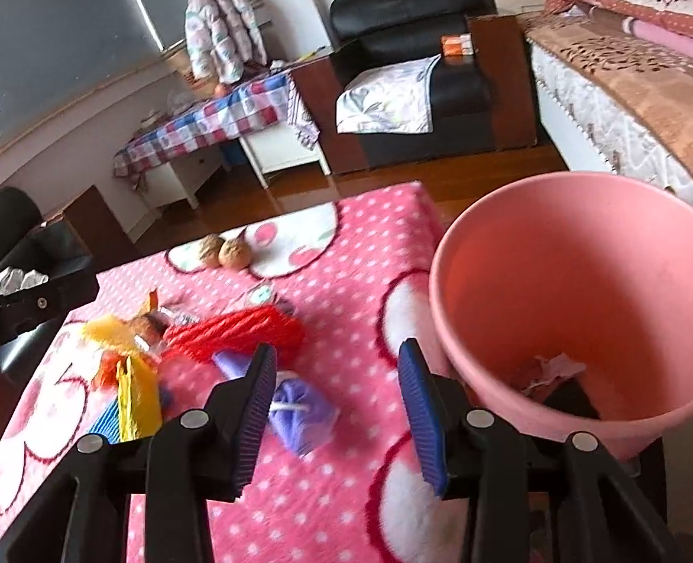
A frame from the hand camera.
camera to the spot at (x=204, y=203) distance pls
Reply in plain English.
I'd estimate 201.0 cm.

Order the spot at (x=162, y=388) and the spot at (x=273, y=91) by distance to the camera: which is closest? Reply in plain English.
The spot at (x=162, y=388), it seems.

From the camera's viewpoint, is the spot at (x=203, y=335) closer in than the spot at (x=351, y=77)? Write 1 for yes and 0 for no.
1

